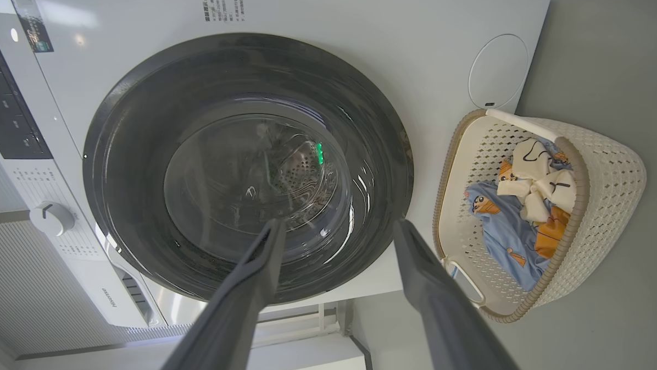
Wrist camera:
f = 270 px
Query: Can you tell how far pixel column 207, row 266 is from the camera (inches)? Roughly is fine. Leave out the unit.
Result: 19
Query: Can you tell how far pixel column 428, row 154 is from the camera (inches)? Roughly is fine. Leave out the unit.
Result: 18
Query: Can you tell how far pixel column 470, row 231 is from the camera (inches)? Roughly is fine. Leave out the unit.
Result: 20
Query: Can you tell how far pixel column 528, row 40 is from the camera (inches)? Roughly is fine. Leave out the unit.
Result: 15
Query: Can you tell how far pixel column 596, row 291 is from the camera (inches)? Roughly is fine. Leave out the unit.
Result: 14
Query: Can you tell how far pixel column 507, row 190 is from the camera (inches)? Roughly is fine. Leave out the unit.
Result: 16
